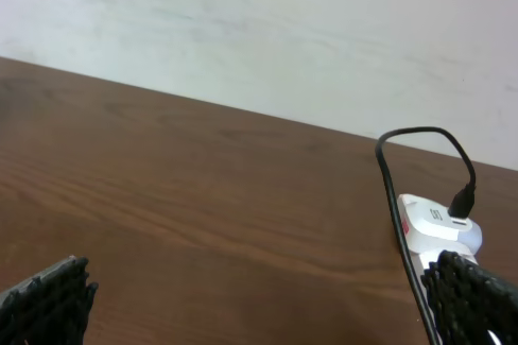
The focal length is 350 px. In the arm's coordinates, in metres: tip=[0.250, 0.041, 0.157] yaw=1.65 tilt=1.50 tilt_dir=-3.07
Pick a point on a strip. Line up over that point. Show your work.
Strip: pixel (441, 228)
Spot straight below the gripper: below the picture
Error right in the picture ~ 0.191 m
Error up in the picture ~ 0.185 m
Picture right, in the arm's axes = (cos(yaw), sin(yaw)) = (cos(1.65), sin(1.65)) = (-0.079, 0.997)
Picture up, in the arm's axes = (-sin(yaw), cos(yaw)) = (-0.997, -0.079)
Move = error right * picture right + error up * picture up = 0.191 * (-0.079, 0.997) + 0.185 * (-0.997, -0.079) = (-0.200, 0.176) m
Goal = tip + move = (0.250, 0.041) + (-0.200, 0.176) = (0.050, 0.217) m
Length of the move = sqrt((-0.200)**2 + 0.176**2) = 0.266 m
Lined up before the move (within 0.02 m)? 0.266 >= 0.02, so no
